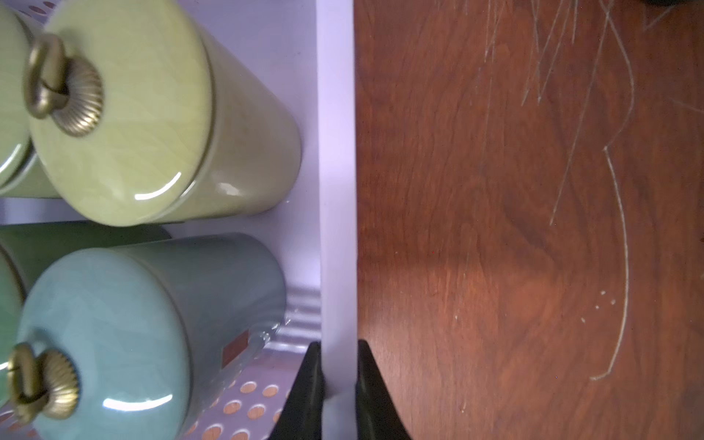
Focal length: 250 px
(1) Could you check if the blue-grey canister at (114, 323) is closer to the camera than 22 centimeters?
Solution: Yes.
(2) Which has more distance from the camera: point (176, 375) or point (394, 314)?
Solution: Point (394, 314).
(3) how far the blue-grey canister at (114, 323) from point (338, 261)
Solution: 8.5 centimeters.
